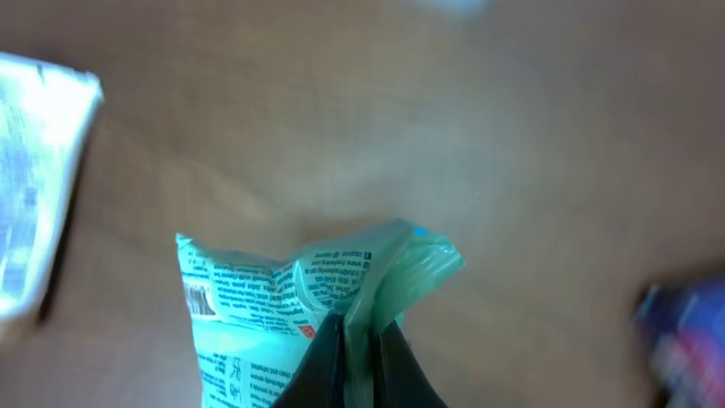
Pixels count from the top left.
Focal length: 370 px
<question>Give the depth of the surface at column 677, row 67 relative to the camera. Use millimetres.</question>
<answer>280 mm</answer>
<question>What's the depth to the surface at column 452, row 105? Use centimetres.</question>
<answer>29.0 cm</answer>
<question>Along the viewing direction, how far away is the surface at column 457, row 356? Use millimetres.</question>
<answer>289 mm</answer>
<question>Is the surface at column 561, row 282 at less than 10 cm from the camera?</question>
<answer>No</answer>
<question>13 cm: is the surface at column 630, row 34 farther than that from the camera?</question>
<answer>Yes</answer>
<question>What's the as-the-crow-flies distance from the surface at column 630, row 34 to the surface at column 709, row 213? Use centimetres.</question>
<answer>15.0 cm</answer>
